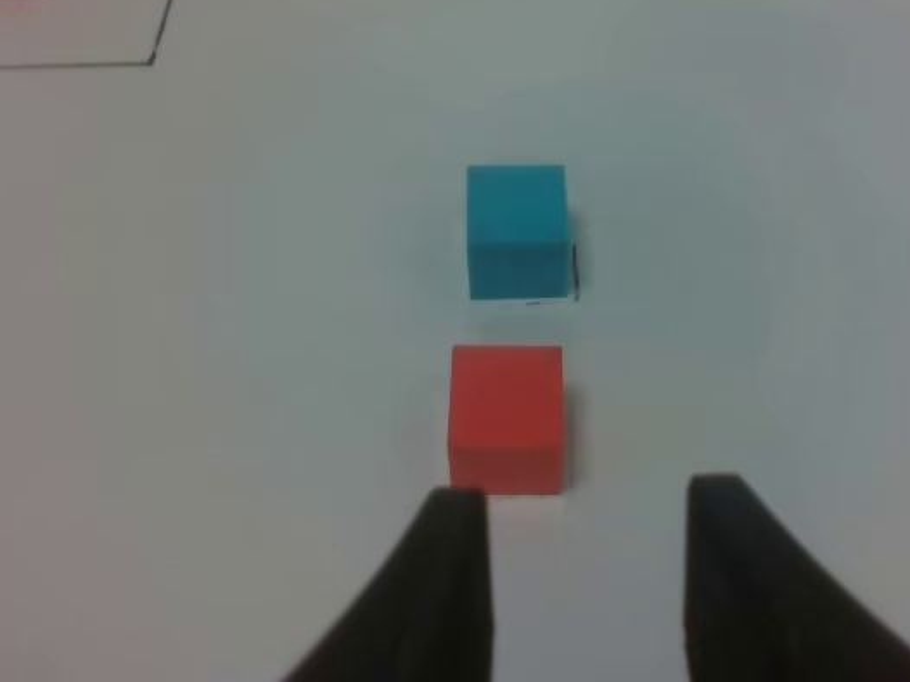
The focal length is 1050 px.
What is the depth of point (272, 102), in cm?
50.2
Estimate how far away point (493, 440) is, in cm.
35.9
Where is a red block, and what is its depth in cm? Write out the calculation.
Pixel: (507, 423)
Endpoints: (506, 347), (506, 494)
Size in the image = 494 − 347 = 147 px
Actual size ≈ 5.3 cm
Distance from the camera = focal length × actual size ÷ size in the image = 1050 × 5.3 ÷ 147 = 37.9 cm
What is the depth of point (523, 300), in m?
0.437
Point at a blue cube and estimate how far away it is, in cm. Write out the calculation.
Pixel: (518, 218)
Endpoints: (519, 167), (519, 298)
Size in the image = 298 − 167 = 131 px
Actual size ≈ 5.4 cm
Distance from the camera = focal length × actual size ÷ size in the image = 1050 × 5.4 ÷ 131 = 43.3 cm
